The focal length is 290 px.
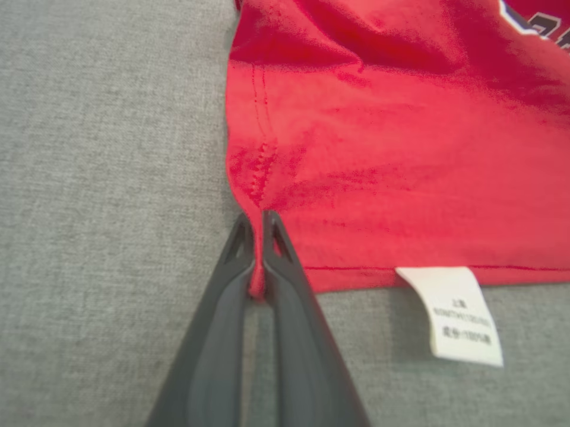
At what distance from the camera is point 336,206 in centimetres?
11.4

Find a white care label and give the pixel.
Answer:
(458,315)

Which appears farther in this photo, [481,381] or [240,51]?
[240,51]

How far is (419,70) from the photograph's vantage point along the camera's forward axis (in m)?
0.161

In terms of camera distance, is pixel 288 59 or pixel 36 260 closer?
pixel 36 260

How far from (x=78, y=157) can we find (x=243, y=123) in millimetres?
64

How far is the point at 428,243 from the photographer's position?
0.119m

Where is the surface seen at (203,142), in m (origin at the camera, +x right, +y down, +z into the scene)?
(-0.032, -0.028, 0.111)

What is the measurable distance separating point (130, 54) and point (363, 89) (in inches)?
4.47

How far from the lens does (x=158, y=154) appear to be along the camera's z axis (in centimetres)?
10.4

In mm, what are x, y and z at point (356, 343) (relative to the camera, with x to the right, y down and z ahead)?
(22, 41, 95)

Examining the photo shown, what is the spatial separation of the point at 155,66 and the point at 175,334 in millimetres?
114

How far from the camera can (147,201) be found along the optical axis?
9.5 cm

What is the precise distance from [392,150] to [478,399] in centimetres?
9.5

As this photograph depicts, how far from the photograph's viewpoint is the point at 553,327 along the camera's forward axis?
11.6cm

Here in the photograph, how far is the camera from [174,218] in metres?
0.095

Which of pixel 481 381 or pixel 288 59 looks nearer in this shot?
pixel 481 381

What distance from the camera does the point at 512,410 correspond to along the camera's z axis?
100mm
